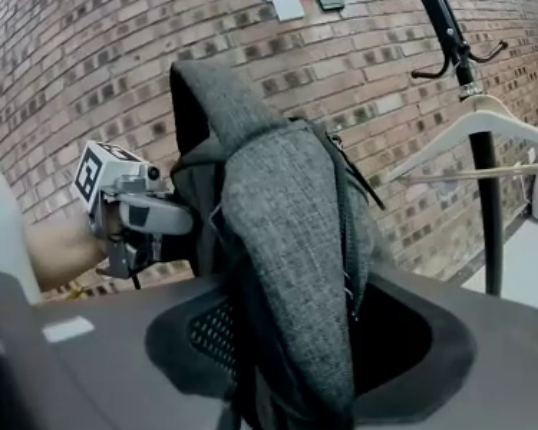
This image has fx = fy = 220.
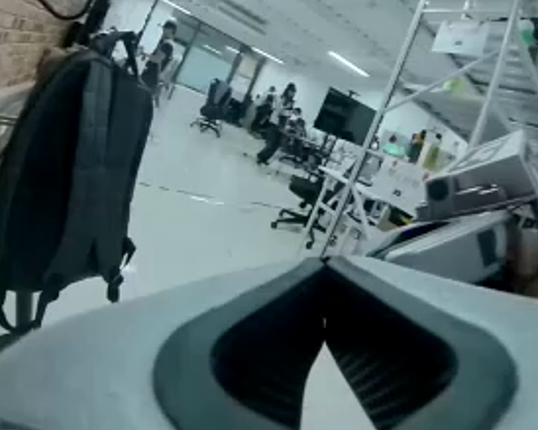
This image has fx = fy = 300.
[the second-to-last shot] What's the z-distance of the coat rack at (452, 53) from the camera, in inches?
9.4 inches.

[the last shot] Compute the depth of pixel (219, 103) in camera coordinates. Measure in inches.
171.1 inches.

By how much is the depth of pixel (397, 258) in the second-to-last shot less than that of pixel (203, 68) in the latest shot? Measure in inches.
141.3 inches.

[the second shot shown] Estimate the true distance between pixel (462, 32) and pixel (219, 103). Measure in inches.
148.2 inches.

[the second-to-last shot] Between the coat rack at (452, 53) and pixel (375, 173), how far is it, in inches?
19.1 inches.

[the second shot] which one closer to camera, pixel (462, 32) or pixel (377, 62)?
Pixel (462, 32).

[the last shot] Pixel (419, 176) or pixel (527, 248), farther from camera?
Pixel (419, 176).

